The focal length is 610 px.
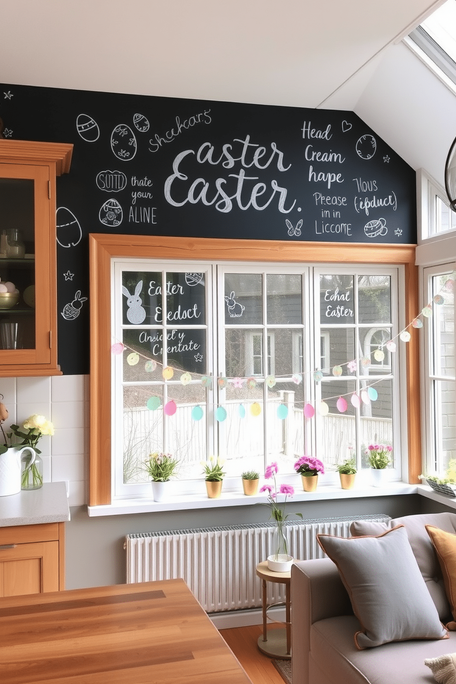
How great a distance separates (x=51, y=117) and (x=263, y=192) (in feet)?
4.07

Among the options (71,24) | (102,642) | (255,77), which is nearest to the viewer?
(102,642)

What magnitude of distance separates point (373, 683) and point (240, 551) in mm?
1421

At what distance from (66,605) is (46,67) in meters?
2.64

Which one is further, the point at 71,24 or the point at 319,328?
the point at 319,328

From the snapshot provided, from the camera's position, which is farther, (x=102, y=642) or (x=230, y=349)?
(x=230, y=349)

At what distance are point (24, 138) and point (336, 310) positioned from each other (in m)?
2.04

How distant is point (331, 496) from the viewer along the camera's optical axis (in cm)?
360

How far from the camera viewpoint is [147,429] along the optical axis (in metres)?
3.48

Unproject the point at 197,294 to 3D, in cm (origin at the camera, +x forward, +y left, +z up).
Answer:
(356, 18, 28)

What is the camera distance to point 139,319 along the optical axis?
3453 mm

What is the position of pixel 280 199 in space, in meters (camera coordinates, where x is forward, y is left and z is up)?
(3.60, -0.31, 0.85)

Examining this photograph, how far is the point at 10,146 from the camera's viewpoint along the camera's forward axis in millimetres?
2815

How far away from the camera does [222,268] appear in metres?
3.57

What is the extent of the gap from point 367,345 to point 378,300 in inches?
11.6

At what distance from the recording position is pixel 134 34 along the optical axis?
9.07ft

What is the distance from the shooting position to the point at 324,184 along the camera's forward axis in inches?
145

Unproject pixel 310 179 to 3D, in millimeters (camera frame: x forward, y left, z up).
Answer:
(3655, -494, 976)

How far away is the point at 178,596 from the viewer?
1365 mm

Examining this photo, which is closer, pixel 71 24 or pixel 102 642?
pixel 102 642

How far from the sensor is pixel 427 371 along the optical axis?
376 cm

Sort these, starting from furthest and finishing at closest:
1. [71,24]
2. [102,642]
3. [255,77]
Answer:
[255,77]
[71,24]
[102,642]

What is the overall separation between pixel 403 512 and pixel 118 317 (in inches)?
83.4
